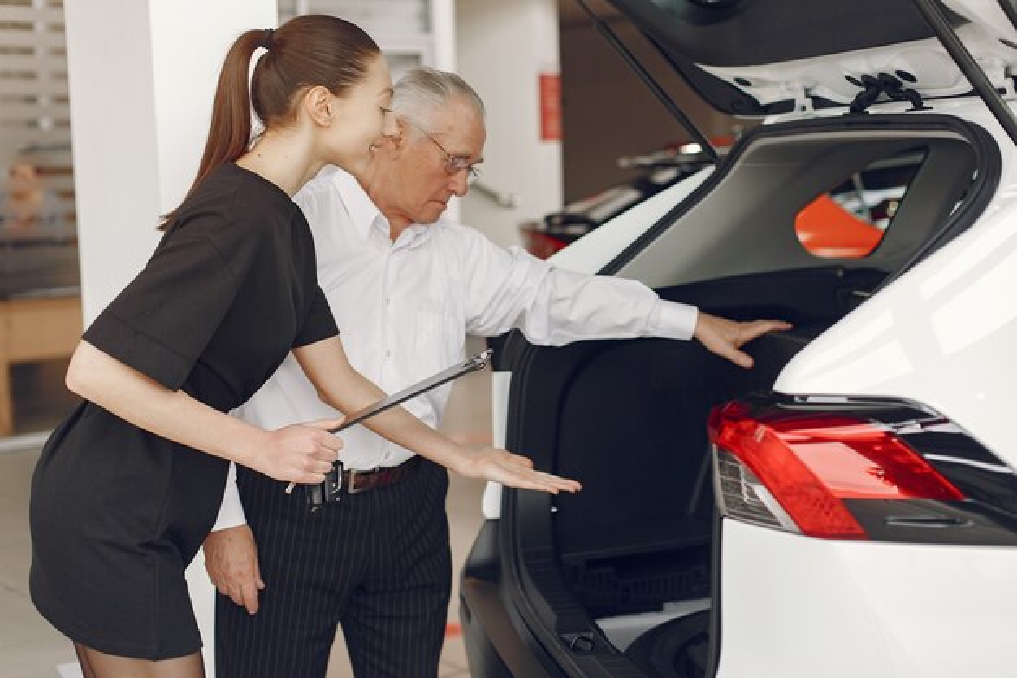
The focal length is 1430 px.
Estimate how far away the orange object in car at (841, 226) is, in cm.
590.2
